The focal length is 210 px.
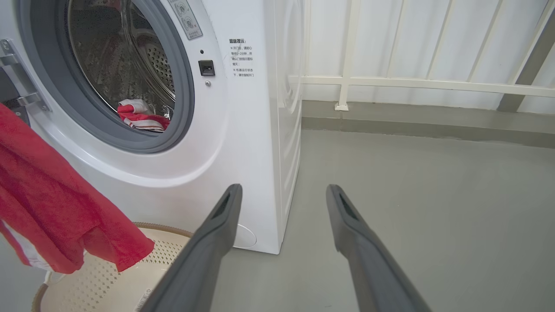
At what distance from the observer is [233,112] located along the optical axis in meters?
0.325

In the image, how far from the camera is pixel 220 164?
0.391 metres

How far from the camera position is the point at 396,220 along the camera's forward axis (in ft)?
2.025

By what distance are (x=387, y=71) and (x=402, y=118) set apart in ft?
0.787

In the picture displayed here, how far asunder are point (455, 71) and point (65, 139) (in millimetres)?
1459

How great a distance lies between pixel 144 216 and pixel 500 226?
3.184 ft

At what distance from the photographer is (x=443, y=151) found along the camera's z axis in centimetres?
90.2

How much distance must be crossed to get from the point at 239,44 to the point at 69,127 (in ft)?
1.441

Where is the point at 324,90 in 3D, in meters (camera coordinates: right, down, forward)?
(0.259, -0.351, 1.144)

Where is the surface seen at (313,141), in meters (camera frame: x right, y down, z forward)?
(0.178, -0.072, 1.019)

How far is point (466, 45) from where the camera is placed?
0.911 meters

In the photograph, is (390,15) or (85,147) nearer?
(85,147)

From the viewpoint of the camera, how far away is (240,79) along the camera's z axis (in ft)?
0.964

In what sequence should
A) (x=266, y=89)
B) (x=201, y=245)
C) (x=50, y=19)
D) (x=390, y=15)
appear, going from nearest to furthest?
(x=201, y=245) → (x=266, y=89) → (x=50, y=19) → (x=390, y=15)

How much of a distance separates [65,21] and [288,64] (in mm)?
433

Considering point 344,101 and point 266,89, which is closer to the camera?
point 266,89

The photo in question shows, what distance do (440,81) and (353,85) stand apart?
1.312 feet

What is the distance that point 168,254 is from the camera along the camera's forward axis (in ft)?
1.692

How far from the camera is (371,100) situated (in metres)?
1.180

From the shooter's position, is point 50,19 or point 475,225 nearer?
point 50,19

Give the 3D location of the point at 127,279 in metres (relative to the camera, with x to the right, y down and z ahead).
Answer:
(-0.369, 0.307, 0.518)

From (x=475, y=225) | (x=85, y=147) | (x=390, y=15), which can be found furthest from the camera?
(x=390, y=15)

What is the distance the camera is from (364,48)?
3.298 feet
